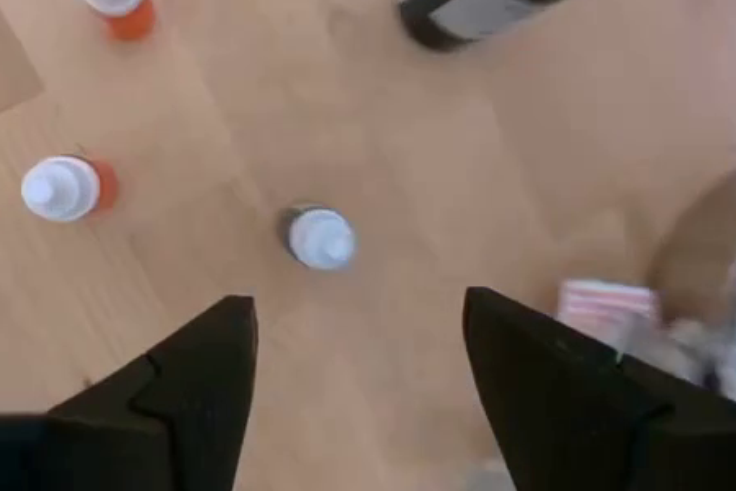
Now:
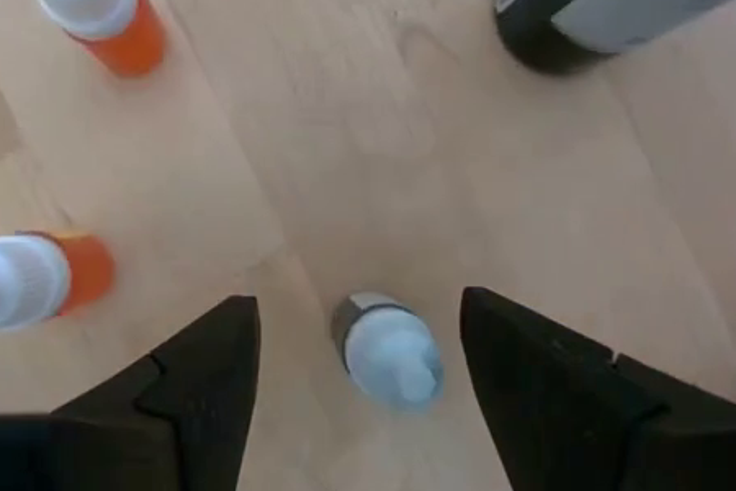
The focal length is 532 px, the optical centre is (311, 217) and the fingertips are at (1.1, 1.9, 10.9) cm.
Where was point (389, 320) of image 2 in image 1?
[318, 215]
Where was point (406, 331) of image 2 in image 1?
[331, 218]
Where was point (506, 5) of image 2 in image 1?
[402, 0]
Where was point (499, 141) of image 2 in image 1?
[397, 97]
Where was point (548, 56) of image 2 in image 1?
[432, 38]
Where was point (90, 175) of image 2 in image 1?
[99, 116]
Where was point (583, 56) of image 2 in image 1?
[452, 40]
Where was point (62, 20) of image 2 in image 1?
[96, 4]
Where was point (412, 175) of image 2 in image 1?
[335, 120]
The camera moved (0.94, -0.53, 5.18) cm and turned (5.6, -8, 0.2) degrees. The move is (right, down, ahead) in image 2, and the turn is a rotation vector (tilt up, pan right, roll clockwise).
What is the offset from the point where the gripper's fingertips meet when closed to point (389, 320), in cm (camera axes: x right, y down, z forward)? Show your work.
Same point in image 1: (318, 215)
Lens distortion: small
Without the rotation = (318, 215) rotated by (-5.6, 8, -0.2) degrees = (393, 267)
Disparity in y = 267 - 320 = -53 px
Pixels from centre = 267 - 217 = 50 px
Depth = (focal length * move down - pixels from centre * move ahead) / disparity = (532 * (-0.53) - 50 * 5.18) / (-53) = (-281.96 - 259) / (-53) = -540.96 / (-53) = 10.2 cm
Right of the camera = (x - centre x) * depth / focal length = (389 - 311) * 10.2 / 532 = 1.5 cm
Down from the camera = (y - centre y) * depth / focal length = (320 - 217) * 10.2 / 532 = 2.0 cm
From the fingertips = (right, down, depth) - fingertips = (1.5, 2.0, 10.2) - (1.1, 1.9, 10.9) = (0.4, 0.1, -0.7) cm
Would the fingertips close on that exact spot? yes
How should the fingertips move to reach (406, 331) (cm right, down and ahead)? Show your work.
Same point in image 1: (331, 218)
Lens distortion: small
Without the rotation = (331, 218) rotated by (-5.6, 8, -0.2) degrees = (407, 270)
Disparity in y = 270 - 331 = -61 px
Pixels from centre = 270 - 217 = 53 px
Depth = (focal length * move down - pixels from centre * move ahead) / disparity = (532 * (-0.53) - 53 * 5.18) / (-61) = (-281.96 - 274.54) / (-61) = -556.5 / (-61) = 9.1 cm
Right of the camera = (x - centre x) * depth / focal length = (406 - 311) * 9.1 / 532 = 1.6 cm
Down from the camera = (y - centre y) * depth / focal length = (331 - 217) * 9.1 / 532 = 1.9 cm
From the fingertips = (right, down, depth) - fingertips = (1.6, 1.9, 9.1) - (1.1, 1.9, 10.9) = (0.5, 0.0, -1.8) cm
Would the fingertips close on that exact spot? yes
